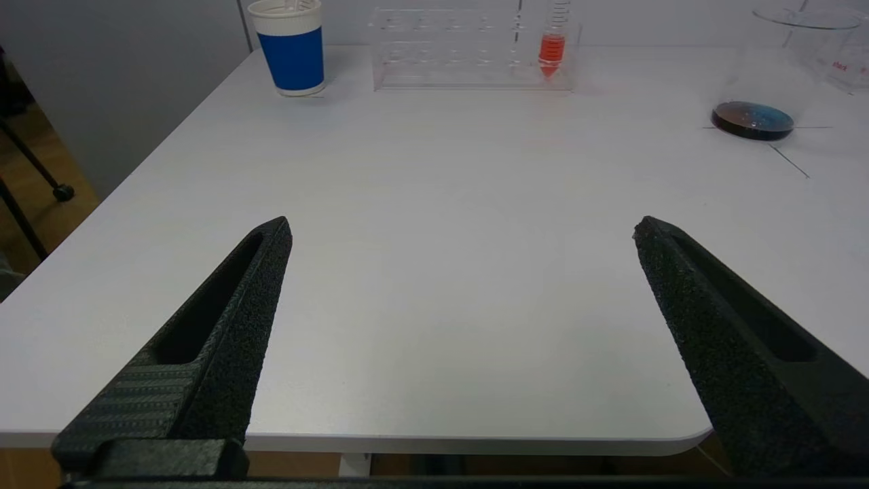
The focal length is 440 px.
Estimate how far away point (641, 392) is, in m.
0.225
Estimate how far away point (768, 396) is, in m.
0.071
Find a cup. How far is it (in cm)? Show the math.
Location: (293, 47)
Opposite edges: (262, 49), (323, 46)
Span in pixels = sqrt((323 - 262)^2 + (49 - 46)^2) = 61 px
Actual span ≈ 6.6 cm
Depth = focal length * actual span / span in pixels = 440 * 6.6 / 61 = 47.6 cm
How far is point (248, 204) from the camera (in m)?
0.353
